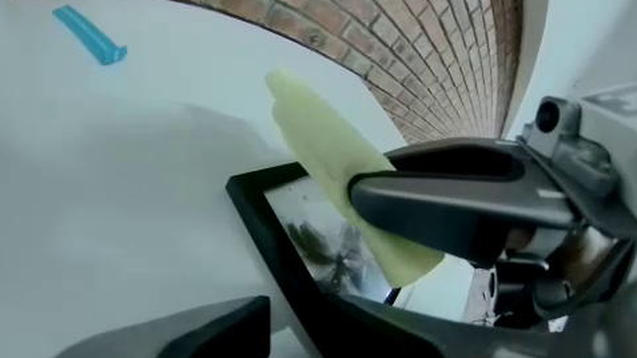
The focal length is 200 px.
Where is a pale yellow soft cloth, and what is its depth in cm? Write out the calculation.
Pixel: (326, 143)
Edges: (323, 192), (377, 151)
Size in pixels = √((377 - 323)² + (192 - 151)²) = 68 px
Actual size ≈ 3.8 cm
Distance = focal length × actual size / size in pixels = 200 × 3.8 / 68 = 11.2 cm
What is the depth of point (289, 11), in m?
0.314
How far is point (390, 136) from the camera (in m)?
0.392
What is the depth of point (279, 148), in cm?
17.2
